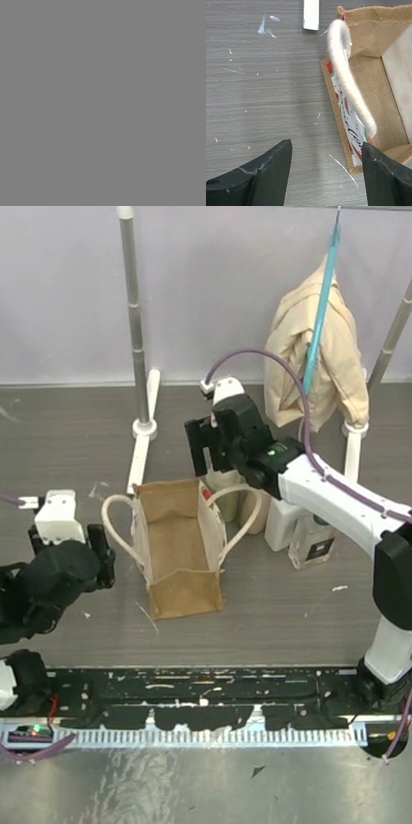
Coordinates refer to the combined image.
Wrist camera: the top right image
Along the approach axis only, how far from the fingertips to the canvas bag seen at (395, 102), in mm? approximately 205 mm
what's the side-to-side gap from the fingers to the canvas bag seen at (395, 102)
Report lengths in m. right by 0.134 m
